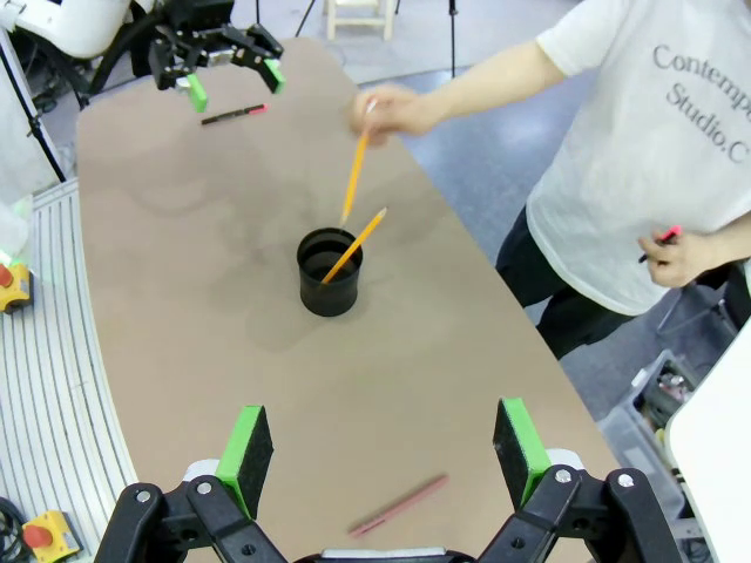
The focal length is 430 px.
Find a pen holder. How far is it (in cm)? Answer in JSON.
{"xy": [319, 251], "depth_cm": 55.4}
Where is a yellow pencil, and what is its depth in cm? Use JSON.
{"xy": [356, 245], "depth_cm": 51.2}
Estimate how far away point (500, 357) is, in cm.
58.7
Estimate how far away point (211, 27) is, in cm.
38.4
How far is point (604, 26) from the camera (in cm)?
46.3
